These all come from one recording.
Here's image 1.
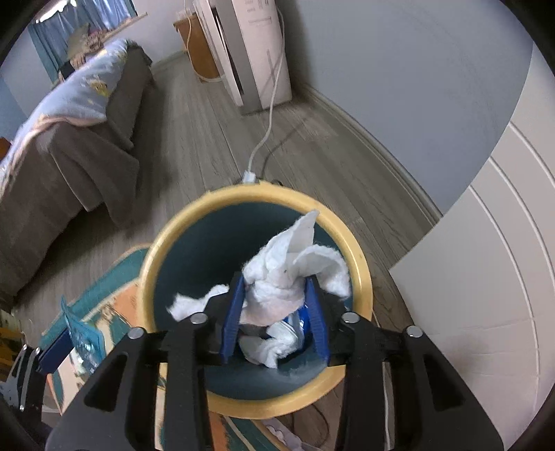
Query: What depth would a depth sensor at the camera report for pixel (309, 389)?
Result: Pixel (309, 389) sits about 0.146 metres away.
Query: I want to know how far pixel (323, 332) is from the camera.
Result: Looks like 0.071 metres.
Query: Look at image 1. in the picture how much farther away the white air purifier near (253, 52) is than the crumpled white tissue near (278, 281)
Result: 0.454 metres behind.
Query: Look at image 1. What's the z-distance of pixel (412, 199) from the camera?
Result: 0.449 metres from the camera.
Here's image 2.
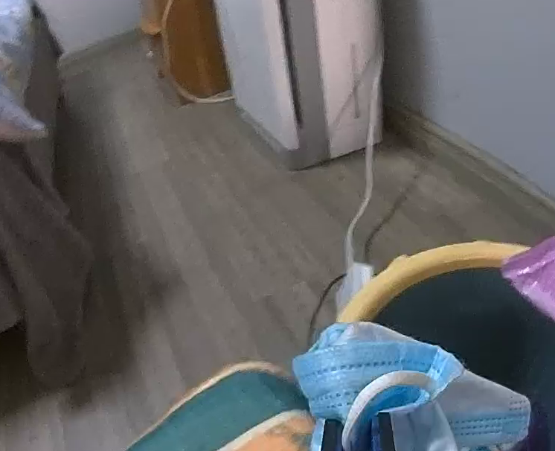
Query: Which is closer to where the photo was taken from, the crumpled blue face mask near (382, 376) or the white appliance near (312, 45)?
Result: That's the crumpled blue face mask.
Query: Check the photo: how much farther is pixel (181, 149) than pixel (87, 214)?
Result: Looks like 0.157 metres.
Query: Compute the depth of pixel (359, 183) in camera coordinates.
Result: I'd estimate 0.913 metres.
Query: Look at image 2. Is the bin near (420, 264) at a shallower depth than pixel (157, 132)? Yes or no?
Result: Yes
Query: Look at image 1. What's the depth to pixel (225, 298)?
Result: The depth is 0.089 metres.
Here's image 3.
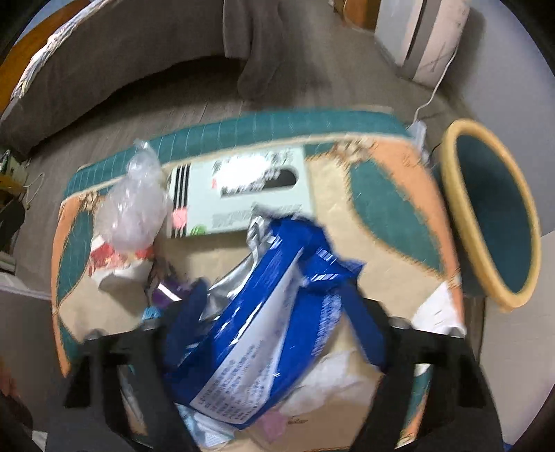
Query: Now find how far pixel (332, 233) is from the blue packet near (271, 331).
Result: It comes to 0.099 metres.
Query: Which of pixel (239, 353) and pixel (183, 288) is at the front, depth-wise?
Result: Should be pixel (239, 353).
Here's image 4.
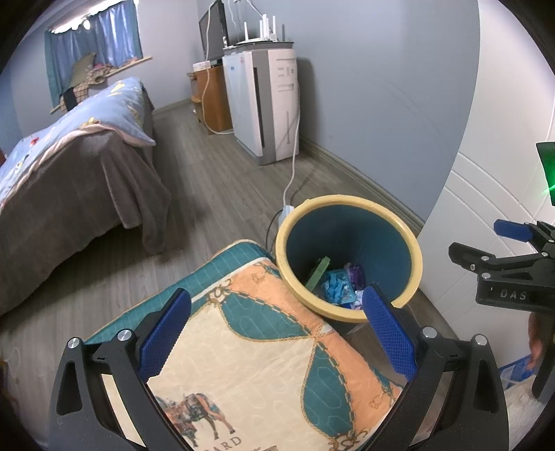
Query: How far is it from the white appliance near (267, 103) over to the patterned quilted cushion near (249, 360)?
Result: That's roughly 0.908 metres.
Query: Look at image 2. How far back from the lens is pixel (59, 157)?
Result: It's about 1.380 metres away.
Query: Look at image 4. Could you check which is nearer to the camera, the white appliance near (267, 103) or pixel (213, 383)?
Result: Pixel (213, 383) is closer.
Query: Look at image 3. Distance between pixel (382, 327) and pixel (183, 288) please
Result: Straight line: 0.146 metres.
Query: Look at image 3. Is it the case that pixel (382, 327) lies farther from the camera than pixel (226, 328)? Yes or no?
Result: No
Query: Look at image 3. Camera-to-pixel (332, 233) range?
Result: Its depth is about 0.176 metres.
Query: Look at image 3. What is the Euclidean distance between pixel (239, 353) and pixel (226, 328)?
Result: Looks like 0.015 metres.
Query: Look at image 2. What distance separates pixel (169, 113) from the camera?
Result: About 1.452 metres from the camera.
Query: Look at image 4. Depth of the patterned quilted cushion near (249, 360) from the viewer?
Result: Somewhere near 0.251 metres.
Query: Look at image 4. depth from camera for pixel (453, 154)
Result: Its depth is about 0.413 metres.
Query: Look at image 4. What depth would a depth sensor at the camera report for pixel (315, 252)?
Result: Its depth is about 0.480 metres.
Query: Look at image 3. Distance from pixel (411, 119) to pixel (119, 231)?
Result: Roughly 0.762 metres.
